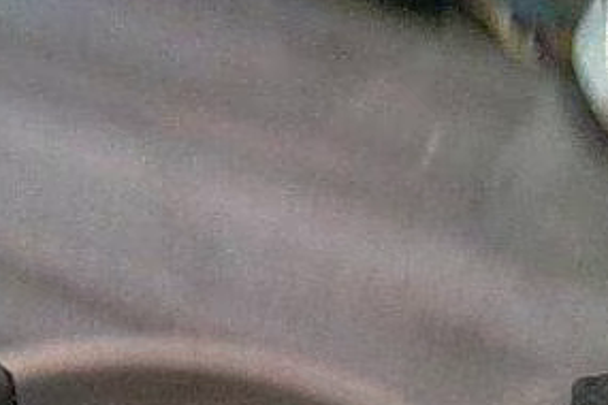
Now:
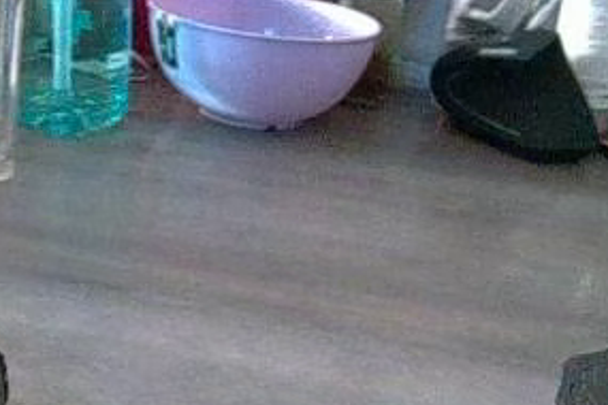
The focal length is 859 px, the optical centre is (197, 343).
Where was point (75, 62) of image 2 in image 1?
out of view
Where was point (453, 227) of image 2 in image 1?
[302, 57]
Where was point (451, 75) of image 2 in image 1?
out of view
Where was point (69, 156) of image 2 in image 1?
out of view
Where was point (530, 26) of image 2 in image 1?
out of view
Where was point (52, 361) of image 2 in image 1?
out of view
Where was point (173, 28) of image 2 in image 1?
out of view
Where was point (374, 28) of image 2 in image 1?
out of view
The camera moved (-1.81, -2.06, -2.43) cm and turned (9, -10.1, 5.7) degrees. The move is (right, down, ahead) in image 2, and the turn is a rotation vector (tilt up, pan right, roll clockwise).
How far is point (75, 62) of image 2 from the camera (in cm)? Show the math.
Same point in image 1: out of view, so can't triangulate
Estimated depth ≈ 45.6 cm
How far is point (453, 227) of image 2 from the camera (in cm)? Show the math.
Same point in image 1: (302, 57)
Lens distortion: small
Without the rotation = (302, 57) rotated by (-9, 10.1, -5.7) degrees = (431, 177)
Disparity in y = 177 − 227 = -50 px
Pixels from centre = 177 − 343 = -166 px
Depth = (focal length × move down − pixels from centre × move ahead) ÷ disparity = (859 × (-2.06) − (-166) × (-2.43)) ÷ (-50) = (-1769.54 − 403.38) ÷ (-50) = -2172.92 ÷ (-50) = 43.5 cm
